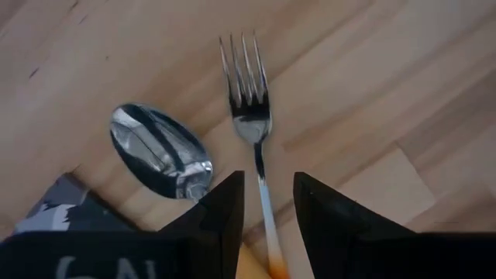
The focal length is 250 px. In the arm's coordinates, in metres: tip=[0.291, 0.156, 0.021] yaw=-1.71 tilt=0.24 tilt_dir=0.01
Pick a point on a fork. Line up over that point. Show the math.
Fork: at (252, 132)
Where the gripper would land: (270, 170)
Error right in the picture ≈ -0.010 m
Error up in the picture ≈ 0.022 m
Picture right, in the arm's axes = (cos(yaw), sin(yaw)) = (cos(-1.71), sin(-1.71)) = (-0.139, -0.990)
Picture up, in the arm's axes = (-sin(yaw), cos(yaw)) = (0.990, -0.139)
Move = error right × picture right + error up × picture up = -0.010 × (-0.139, -0.990) + 0.022 × (0.990, -0.139) = (0.023, 0.007) m
New position = tip + move = (0.291, 0.156) + (0.023, 0.007) = (0.314, 0.163) m
Length of the move = √(0.023² + 0.007²) = 0.024 m
Lined up to begin with (within 0.02 m)? 0.024 ≥ 0.02, so no
